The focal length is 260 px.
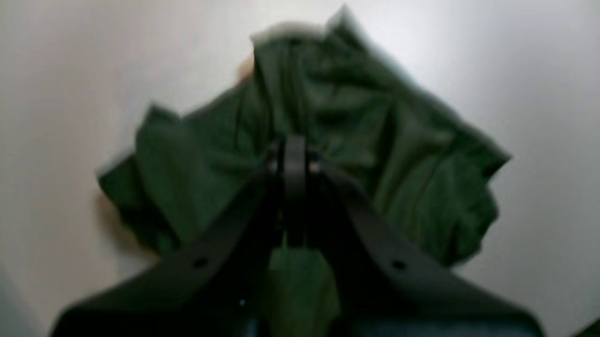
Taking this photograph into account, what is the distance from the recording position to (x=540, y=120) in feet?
0.770

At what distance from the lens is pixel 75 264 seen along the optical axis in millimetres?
203

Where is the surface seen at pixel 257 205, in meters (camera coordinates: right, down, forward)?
(-0.013, 0.011, 0.079)

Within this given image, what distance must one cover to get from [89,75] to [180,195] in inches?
5.40

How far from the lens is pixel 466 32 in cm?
24.2

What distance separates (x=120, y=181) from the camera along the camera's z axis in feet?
0.676

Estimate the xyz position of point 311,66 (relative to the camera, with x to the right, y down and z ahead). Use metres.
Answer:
(0.009, -0.093, 0.232)

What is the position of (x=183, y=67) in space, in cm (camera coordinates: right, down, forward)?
(-10.5, -9.1, 23.0)

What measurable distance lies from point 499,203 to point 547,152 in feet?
0.221

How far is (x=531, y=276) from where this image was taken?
0.222 metres

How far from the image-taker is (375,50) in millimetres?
237

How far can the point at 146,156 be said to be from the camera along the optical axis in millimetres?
207

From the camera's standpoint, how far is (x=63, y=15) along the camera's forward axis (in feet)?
0.758

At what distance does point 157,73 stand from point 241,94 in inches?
3.06

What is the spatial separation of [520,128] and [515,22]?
0.341ft

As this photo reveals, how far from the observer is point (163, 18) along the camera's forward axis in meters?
0.236

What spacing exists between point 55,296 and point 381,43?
13.71 inches

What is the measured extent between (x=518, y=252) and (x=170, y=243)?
0.296m
